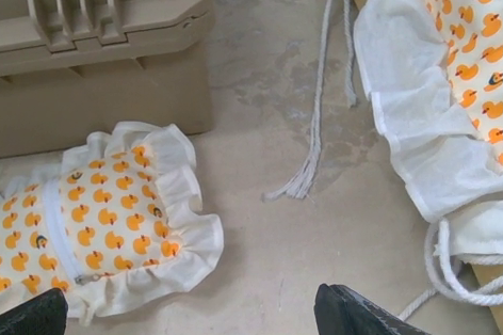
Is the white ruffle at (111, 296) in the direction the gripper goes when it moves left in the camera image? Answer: Yes.
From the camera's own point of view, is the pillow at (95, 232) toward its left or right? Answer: Left.
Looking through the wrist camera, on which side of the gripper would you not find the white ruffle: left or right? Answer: Right.
